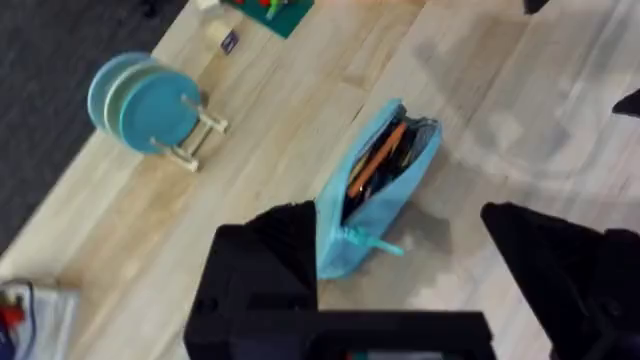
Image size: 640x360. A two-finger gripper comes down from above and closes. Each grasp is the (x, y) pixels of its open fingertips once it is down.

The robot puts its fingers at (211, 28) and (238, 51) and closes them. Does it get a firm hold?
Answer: Yes

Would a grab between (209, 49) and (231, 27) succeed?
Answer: Yes

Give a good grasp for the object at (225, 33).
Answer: [[206, 39], [241, 42]]

